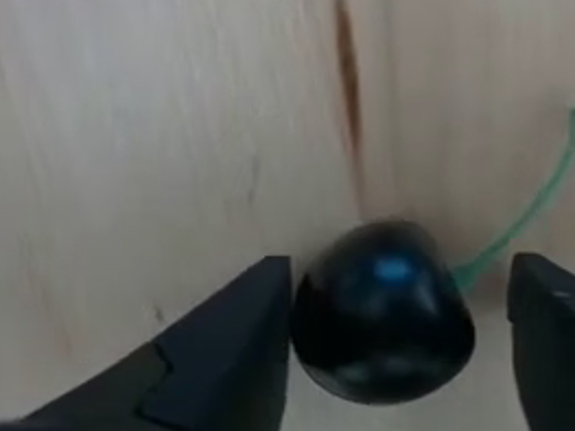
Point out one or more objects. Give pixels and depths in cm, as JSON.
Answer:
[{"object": "dark cherry", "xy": [381, 340], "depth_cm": 9.7}]

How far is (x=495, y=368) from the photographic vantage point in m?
0.12

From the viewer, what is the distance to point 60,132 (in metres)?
0.12

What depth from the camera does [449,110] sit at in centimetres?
11.2

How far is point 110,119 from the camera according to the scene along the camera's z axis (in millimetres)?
115

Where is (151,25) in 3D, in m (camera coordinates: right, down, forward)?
(-0.021, -0.030, 0.112)

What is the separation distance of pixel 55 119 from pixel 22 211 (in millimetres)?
16

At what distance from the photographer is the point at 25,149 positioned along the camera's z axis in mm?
117

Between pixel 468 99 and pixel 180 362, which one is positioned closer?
pixel 180 362

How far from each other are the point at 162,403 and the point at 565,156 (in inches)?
3.07

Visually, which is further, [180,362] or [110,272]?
[110,272]

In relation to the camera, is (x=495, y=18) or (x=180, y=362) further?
(x=495, y=18)

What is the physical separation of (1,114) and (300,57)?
0.161 ft

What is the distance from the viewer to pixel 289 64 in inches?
4.40

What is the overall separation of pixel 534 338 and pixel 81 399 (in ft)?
0.19

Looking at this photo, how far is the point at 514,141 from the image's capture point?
0.11 m

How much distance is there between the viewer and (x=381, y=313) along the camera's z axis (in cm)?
9.7

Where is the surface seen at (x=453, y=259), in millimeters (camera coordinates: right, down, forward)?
(28, 7, 117)
